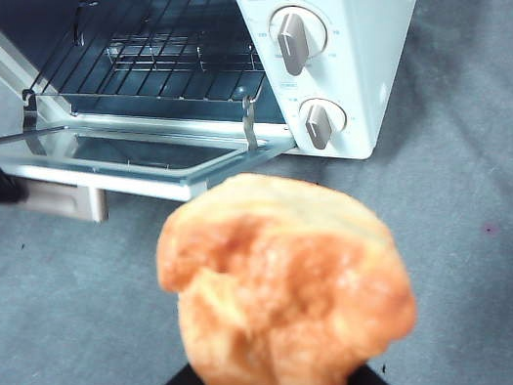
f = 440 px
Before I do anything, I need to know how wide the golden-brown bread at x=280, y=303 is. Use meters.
0.045 m
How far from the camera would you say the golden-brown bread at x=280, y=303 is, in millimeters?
75 mm
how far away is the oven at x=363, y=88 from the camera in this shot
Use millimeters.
304 mm
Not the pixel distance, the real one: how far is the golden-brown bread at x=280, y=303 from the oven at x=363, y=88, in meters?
0.262 m
